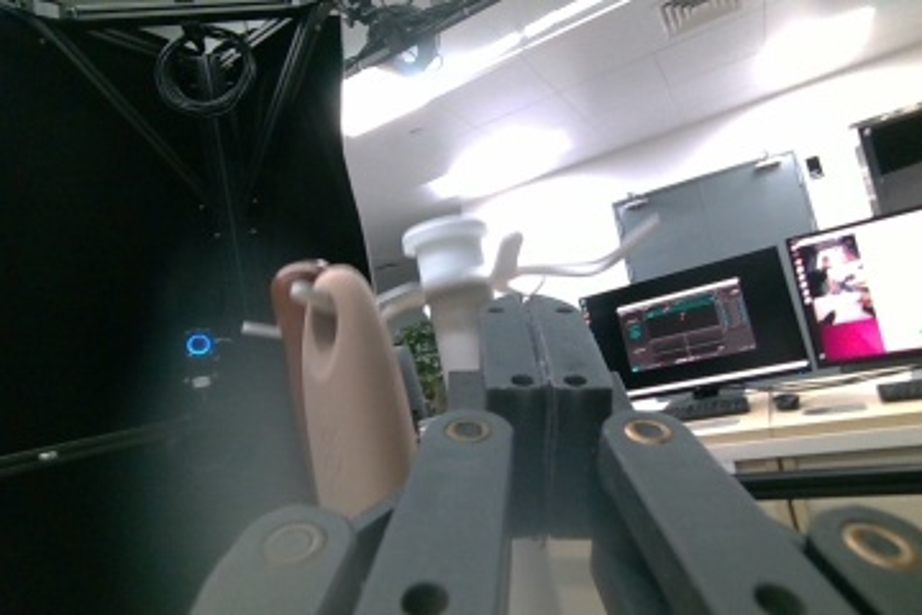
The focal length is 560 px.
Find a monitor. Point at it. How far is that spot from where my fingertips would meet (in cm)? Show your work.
Where the fingertips would meet: pixel (521, 348), depth ~ 11.2 cm
Monitor: pixel (695, 329), depth ~ 161.0 cm
Ahead = object depth - fingertip depth = 161.0 - 11.2 = 149.8 cm
Right of the fingertips ~ 62.6 cm
Down from the fingertips ~ 5.5 cm
Total distance = sqrt(ahead**2 + right**2 + down**2) = sqrt(149.8**2 + 62.6**2 + 5.5**2) = 162.4 cm
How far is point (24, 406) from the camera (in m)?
1.100
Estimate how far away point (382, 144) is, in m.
3.681
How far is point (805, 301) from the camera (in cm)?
144.6
